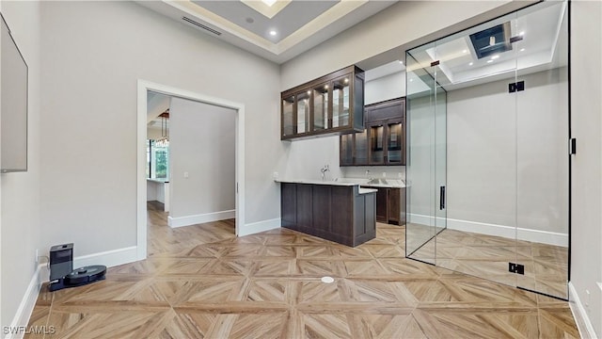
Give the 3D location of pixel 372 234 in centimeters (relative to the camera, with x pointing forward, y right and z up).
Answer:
(415, 122, -110)

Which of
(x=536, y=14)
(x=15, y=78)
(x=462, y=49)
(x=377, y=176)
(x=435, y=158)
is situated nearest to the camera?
(x=15, y=78)

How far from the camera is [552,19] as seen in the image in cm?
266

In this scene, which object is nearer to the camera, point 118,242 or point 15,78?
point 15,78

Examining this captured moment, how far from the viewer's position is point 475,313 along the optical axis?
2.00 meters

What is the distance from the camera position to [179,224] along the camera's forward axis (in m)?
5.14

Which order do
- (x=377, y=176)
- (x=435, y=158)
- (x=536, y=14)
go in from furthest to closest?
(x=377, y=176) > (x=435, y=158) > (x=536, y=14)

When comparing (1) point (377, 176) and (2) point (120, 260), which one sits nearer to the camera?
(2) point (120, 260)

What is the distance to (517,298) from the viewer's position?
226 centimetres

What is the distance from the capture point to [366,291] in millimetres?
2369

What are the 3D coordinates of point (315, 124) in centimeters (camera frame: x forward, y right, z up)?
(434, 26, 80)

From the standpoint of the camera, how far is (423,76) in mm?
3758

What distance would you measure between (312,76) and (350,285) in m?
3.43

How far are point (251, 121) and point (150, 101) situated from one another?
13.0ft

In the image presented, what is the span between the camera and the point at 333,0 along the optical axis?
3.11m

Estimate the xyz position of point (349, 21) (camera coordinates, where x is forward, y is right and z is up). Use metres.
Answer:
(3.52, 0.70, 2.15)

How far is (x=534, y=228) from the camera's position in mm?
2854

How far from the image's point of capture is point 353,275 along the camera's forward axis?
9.00 ft

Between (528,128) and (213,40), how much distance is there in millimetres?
4681

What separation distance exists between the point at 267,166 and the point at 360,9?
2.99 metres

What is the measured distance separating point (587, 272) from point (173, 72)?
15.9 feet

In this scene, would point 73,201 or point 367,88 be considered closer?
point 73,201

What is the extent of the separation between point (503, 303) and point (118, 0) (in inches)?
212
